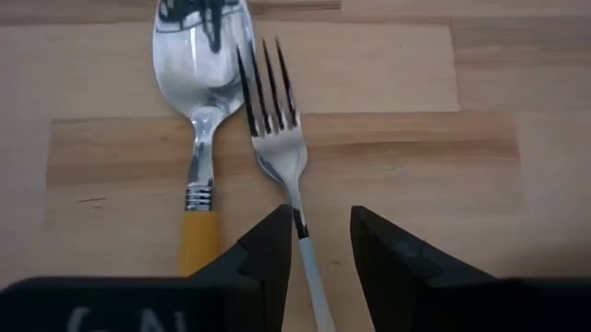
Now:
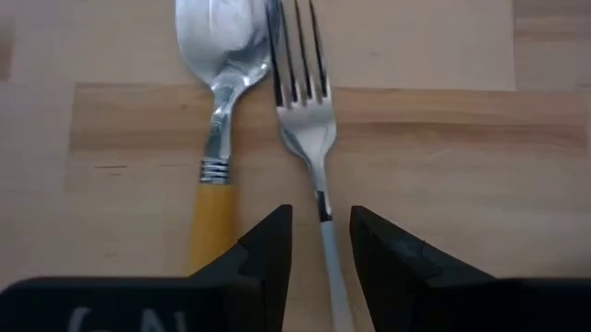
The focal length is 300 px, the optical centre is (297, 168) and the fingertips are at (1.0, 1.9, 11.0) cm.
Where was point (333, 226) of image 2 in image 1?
[311, 242]
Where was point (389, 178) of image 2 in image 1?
[357, 194]
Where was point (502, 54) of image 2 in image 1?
[447, 81]
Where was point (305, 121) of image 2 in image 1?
[278, 147]
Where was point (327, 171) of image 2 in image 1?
[301, 192]
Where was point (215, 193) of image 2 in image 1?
[200, 219]
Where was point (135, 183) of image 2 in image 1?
[117, 215]
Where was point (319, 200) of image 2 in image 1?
[295, 219]
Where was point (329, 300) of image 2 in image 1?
[311, 310]
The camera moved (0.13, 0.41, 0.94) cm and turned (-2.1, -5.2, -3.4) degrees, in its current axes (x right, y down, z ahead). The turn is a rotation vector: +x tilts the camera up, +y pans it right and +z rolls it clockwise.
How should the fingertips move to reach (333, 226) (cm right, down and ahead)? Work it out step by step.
Same point in image 1: (311, 242)
Lens distortion: small
Corrected for the turn = (311, 242) rotated by (2.1, 5.2, 3.4) degrees = (334, 232)
Shift in y = 232 - 226 = 6 px, too small to triangulate
Depth by eye ~ 10.5 cm
Right of the camera = (x - centre x) * depth / focal length = (333 - 297) * 10.5 / 300 = 1.3 cm
Down from the camera = (y - centre y) * depth / focal length = (226 - 168) * 10.5 / 300 = 2.0 cm
From the fingertips = (right, down, depth) - fingertips = (1.3, 2.0, 10.5) - (1.0, 1.9, 11.0) = (0.3, 0.1, -0.5) cm
Between the fingers? yes
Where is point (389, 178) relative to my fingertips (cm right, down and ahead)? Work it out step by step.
Same point in image 1: (357, 194)
Lens distortion: small
Corrected for the turn = (357, 194) rotated by (2.1, 5.2, 3.4) degrees = (384, 188)
Shift in y = 188 - 178 = 10 px
Pixels from centre = 188 - 168 = 20 px
Depth = (focal length * move down - pixels from centre * move ahead) / shift = (300 * 0.41 - 20 * 0.94) / 10 = (123 - 18.8) / 10 = 104.2 / 10 = 10.4 cm
Right of the camera = (x - centre x) * depth / focal length = (389 - 297) * 10.4 / 300 = 3.2 cm
Down from the camera = (y - centre y) * depth / focal length = (178 - 168) * 10.4 / 300 = 0.3 cm
From the fingertips = (right, down, depth) - fingertips = (3.2, 0.3, 10.4) - (1.0, 1.9, 11.0) = (2.2, -1.6, -0.6) cm
Between the fingers? maybe
